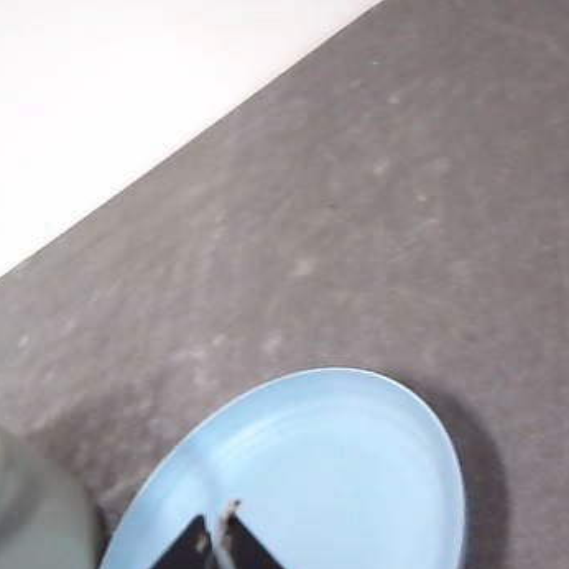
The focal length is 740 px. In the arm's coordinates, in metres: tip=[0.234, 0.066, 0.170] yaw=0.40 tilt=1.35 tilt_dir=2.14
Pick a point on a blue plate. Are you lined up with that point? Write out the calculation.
Blue plate: at (334, 494)
Going straight down, the gripper lands: below the image
Error right in the image ≈ -0.042 m
Error up in the image ≈ 0.156 m
Image right, in the arm's axes = (cos(yaw), sin(yaw)) = (cos(0.40), sin(0.40)) = (0.921, 0.389)
Image up, in the arm's axes = (-sin(yaw), cos(yaw)) = (-0.389, 0.921)
Move = error right · image right + error up · image up = -0.042 · (0.921, 0.389) + 0.156 · (-0.389, 0.921) = (-0.099, 0.127) m
Goal = tip + move = (0.234, 0.066) + (-0.099, 0.127) = (0.135, 0.193) m
Distance to move = √((-0.099)² + 0.127²) = 0.161 m
Lined up (within 0.02 m)? 0.161 ≥ 0.02, so no
